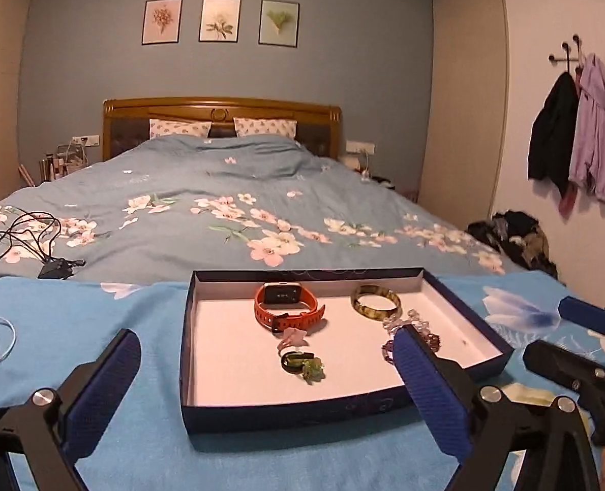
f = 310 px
(1) Compute the depth of the spot at pixel <89, 127> in camera coordinates. Measure in m. Return JSON.
Solution: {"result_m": 1.89}
(2) Q: distance between the spot at pixel <158, 68> and the spot at pixel <297, 194>? Measure in m. Return JSON.
Solution: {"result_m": 1.64}
(3) How much distance lies between the spot at pixel <458, 374> and the spot at pixel <89, 127>, point to point? Measure in m. Return JSON.
Solution: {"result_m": 2.65}
(4) Looking at this photo, what's the depth of the spot at pixel <504, 370>? Measure in m. Return JSON.
Solution: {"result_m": 0.26}
(5) What's the distance to the spot at pixel <297, 194> from the camera position? Measure in m. Return JSON.
Solution: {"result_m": 1.22}
(6) Find the distance between the spot at pixel <458, 374> and the camera. Measure in m. Return JSON.
Solution: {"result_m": 0.08}
(7) The spot at pixel <57, 53> is how far from the camera? Measure in m. Return JSON.
Solution: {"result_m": 1.56}
